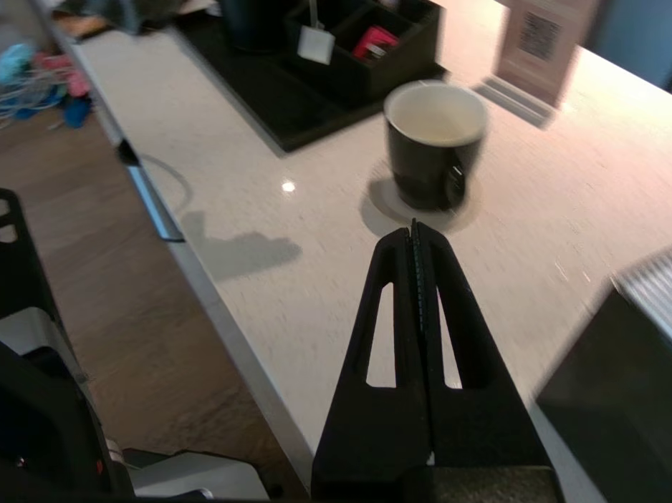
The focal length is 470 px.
Q: To pick up the cup at (x=433, y=109), how wide is it across, in mm? A rough figure will do. Digits only.
A: 80
Q: The cup at (x=433, y=109) — how long is it, in mm? A rough figure will do. Digits only.
A: 118
Q: Range to the black tray at (x=300, y=115), in mm? A rough figure will do. Digits only.
A: 560
